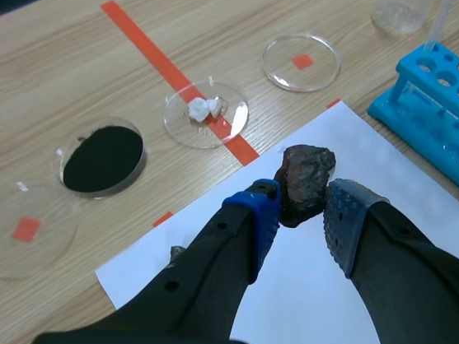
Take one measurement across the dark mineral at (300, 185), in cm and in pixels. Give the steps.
Physical size ≈ 2.3 cm
Endpoints: (275, 179), (325, 192)
Size in the image = √((325 - 275)² + (192 - 179)²) = 52 px
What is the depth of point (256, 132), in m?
0.338
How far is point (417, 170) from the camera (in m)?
0.318
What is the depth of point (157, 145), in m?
0.331
